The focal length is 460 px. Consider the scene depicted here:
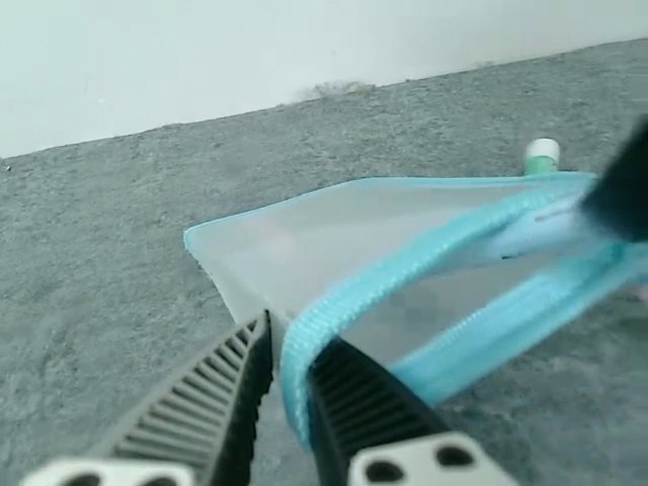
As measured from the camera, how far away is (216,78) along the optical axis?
42.1cm

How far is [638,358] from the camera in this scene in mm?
211

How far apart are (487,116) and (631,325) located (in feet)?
0.711

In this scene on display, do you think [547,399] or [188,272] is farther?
[188,272]

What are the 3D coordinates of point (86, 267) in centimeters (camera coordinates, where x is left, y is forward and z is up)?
(15.8, 30.9, -1.6)

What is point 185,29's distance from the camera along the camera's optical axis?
15.38 inches

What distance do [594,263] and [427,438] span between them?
0.072 metres

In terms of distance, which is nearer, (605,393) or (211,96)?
(605,393)

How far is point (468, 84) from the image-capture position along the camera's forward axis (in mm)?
430

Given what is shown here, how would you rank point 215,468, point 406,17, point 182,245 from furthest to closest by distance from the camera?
point 406,17
point 182,245
point 215,468

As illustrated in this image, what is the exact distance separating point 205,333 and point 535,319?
0.184 meters

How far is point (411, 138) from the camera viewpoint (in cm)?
37.4

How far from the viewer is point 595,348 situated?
217mm

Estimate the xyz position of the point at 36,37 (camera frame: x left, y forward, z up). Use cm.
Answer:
(23.7, 37.9, 17.1)

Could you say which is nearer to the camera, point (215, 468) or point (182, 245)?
point (215, 468)

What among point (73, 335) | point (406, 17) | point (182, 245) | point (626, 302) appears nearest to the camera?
point (626, 302)

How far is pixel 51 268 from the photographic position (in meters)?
0.313

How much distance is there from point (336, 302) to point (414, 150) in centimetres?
27.9

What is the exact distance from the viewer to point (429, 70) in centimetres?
44.5

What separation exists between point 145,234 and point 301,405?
0.257 metres

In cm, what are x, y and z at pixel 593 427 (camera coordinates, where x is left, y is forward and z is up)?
(-11.4, 19.1, -7.7)

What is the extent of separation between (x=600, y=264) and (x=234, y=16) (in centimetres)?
36.5

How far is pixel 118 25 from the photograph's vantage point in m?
0.382
